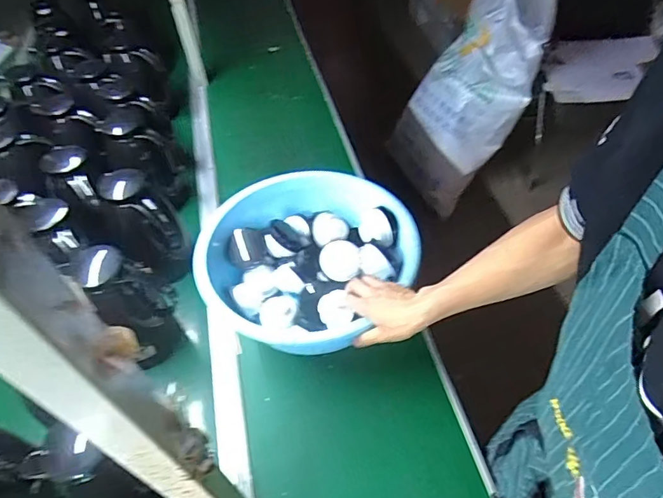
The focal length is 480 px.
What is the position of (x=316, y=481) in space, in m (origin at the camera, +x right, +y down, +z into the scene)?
(-0.021, 0.340, 0.688)

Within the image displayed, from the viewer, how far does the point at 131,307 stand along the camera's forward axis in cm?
79.0

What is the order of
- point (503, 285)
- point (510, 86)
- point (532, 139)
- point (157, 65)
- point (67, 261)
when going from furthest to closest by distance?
1. point (532, 139)
2. point (510, 86)
3. point (157, 65)
4. point (67, 261)
5. point (503, 285)

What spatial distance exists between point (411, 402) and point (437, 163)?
1.56 m

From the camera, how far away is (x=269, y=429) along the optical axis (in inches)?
29.25

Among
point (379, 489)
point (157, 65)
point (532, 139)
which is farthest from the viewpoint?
point (532, 139)

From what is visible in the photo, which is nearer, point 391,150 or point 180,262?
point 180,262

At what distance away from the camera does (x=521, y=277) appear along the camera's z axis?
1.738 ft

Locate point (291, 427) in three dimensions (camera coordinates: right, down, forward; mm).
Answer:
(-63, 281, 744)

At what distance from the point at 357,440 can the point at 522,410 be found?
0.820ft

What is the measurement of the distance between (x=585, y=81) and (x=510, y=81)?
30.3 cm

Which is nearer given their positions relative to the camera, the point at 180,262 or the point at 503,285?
the point at 503,285

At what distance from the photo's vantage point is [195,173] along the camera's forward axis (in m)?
1.10

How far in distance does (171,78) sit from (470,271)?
107.1cm

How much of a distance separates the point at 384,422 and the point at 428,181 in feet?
5.13

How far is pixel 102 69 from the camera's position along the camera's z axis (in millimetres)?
1134

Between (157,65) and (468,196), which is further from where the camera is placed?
(468,196)

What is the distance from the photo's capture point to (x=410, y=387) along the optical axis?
2.543ft

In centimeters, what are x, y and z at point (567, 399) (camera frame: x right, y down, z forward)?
(19.3, 12.2, 38.2)

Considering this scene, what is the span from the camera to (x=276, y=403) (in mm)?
767

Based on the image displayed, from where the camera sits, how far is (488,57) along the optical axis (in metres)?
1.85

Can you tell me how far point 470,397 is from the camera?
0.72 metres

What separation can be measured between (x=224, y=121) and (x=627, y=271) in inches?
48.17
